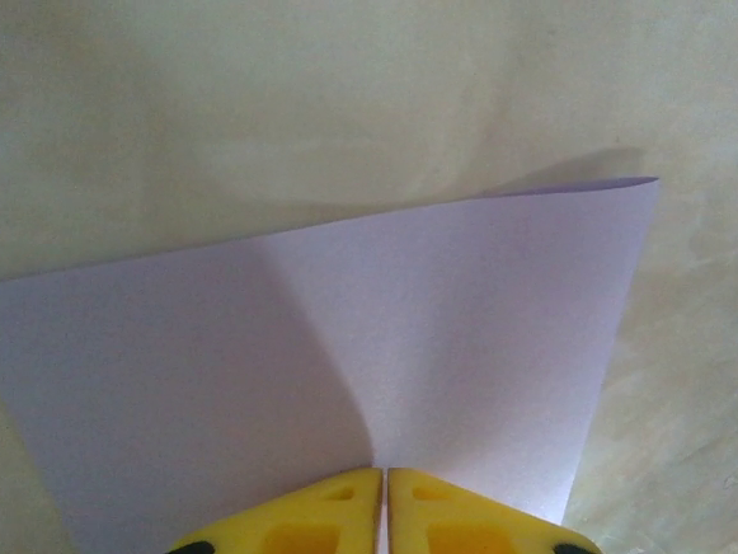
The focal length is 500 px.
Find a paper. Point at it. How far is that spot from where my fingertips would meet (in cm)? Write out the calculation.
Where the fingertips would meet: at (383, 491), depth ≈ 9.4 cm
Paper: at (186, 386), depth ≈ 6.5 cm
Ahead = object depth - fingertip depth = 6.5 - 9.4 = -2.9 cm
Right of the fingertips ≈ -2.6 cm
Down from the fingertips ≈ -2.4 cm
Distance = sqrt(ahead^2 + right^2 + down^2) = sqrt((-2.9)^2 + (-2.6)^2 + (-2.4)^2) = 4.6 cm
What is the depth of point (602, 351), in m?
0.11
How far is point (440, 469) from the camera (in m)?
0.10
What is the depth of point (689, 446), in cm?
15.7
